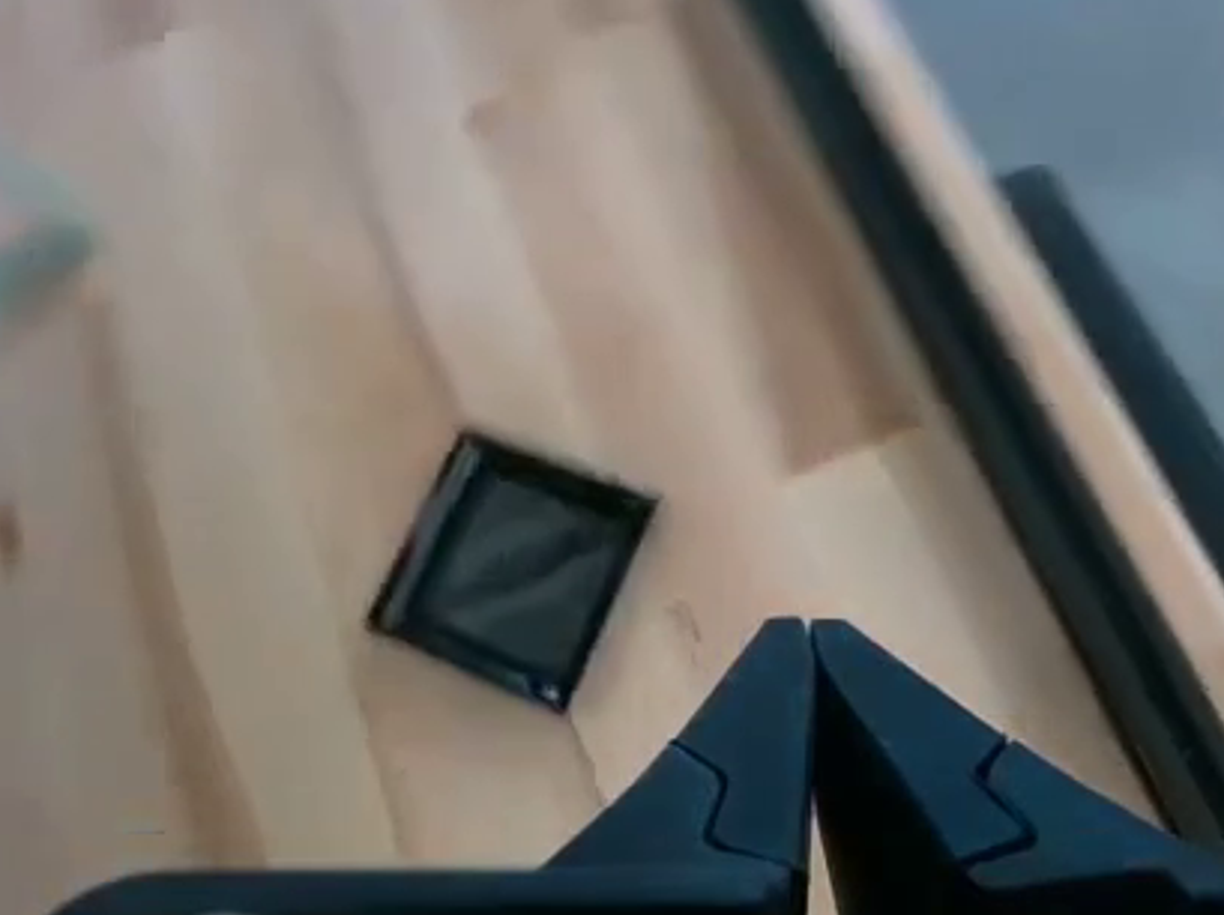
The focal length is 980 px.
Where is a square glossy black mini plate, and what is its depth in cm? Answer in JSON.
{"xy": [516, 554], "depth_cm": 27.2}
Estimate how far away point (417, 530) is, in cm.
26.9
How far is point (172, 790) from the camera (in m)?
0.269
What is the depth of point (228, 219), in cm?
32.3
